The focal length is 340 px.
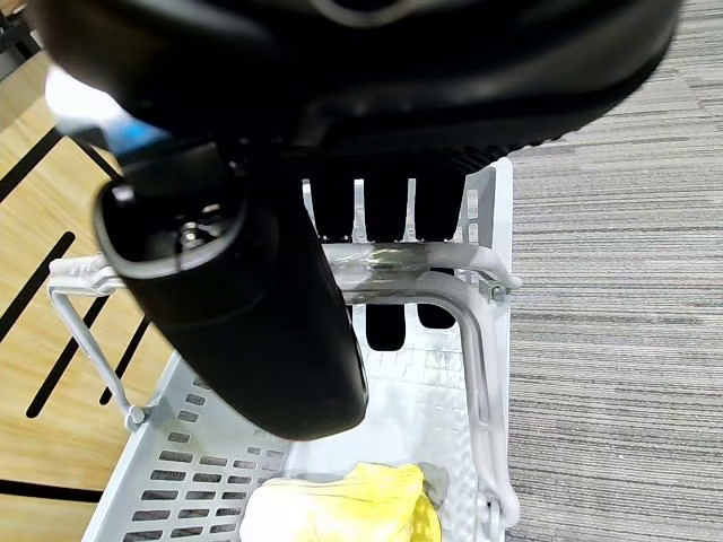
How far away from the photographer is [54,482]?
1.511 feet

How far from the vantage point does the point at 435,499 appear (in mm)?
336

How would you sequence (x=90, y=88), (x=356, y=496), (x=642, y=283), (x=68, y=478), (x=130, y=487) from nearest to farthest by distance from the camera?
(x=90, y=88), (x=130, y=487), (x=356, y=496), (x=68, y=478), (x=642, y=283)

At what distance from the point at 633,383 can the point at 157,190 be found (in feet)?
2.258

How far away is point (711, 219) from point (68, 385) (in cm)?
116.2

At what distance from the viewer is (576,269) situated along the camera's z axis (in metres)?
0.675

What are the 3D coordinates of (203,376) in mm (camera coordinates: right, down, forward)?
(-36, 22, 79)

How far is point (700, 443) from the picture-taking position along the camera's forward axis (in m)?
0.470

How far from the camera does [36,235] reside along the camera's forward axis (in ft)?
1.536

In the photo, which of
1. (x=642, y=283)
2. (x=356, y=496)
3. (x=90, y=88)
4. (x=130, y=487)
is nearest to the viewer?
(x=90, y=88)

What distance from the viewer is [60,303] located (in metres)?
0.176

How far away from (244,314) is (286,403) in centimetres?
3.5

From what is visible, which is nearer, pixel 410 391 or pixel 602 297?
pixel 410 391

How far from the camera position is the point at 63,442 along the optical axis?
0.476 meters

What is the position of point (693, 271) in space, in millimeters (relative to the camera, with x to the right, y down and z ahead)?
(606, -19, 614)

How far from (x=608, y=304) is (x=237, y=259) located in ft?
2.404

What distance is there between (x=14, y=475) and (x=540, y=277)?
0.876 m

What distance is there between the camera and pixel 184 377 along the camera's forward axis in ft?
0.939

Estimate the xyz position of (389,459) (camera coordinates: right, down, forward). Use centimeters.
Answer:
(2.9, 17.6, 33.8)

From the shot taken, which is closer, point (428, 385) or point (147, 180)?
point (147, 180)

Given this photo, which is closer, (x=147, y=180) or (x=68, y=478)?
(x=147, y=180)

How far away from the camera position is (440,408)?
0.357m

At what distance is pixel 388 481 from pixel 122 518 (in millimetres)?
218
